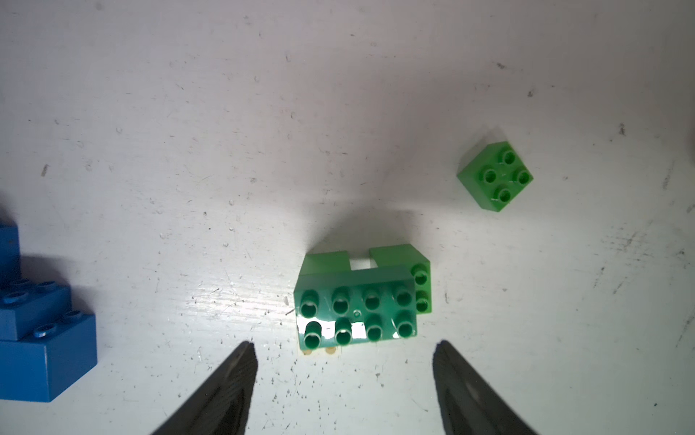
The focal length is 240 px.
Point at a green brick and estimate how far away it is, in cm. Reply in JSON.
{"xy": [353, 307], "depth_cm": 12.4}
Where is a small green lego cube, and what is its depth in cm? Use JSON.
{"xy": [496, 175], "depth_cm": 15.8}
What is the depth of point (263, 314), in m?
0.185
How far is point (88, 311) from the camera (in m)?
0.177
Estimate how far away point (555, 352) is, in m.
0.205
